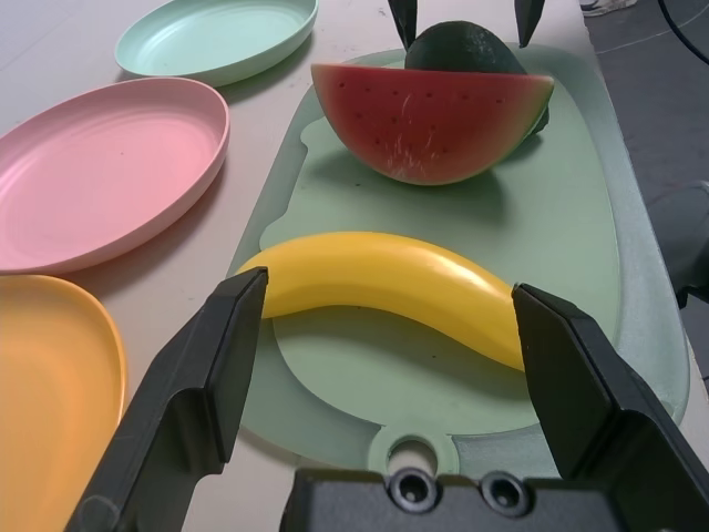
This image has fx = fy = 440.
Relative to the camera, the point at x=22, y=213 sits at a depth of 32.3 cm.
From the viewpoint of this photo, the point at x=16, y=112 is 44.1 cm away.
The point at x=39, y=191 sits 33.9 cm from the camera.
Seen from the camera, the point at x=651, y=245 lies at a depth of 22.4 cm.
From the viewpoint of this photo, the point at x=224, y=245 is 28.0 cm away.
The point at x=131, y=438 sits 6.8 cm from the camera.
